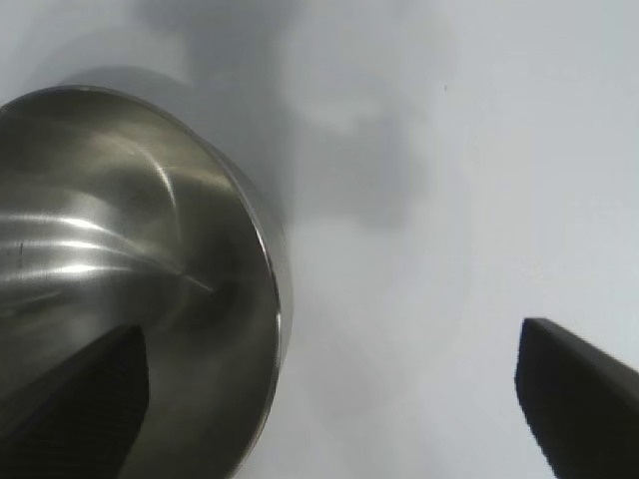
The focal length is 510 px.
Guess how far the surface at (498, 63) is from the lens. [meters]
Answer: I'd estimate 0.175 m.
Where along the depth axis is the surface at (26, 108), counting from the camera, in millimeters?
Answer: Roughly 158 mm.
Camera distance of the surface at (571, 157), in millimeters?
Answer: Looks like 170 mm.
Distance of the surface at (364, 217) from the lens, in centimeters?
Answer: I'd estimate 18.8 cm.
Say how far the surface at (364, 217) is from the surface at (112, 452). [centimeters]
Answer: Close to 11.3 cm.
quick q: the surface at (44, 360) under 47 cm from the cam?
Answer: Yes
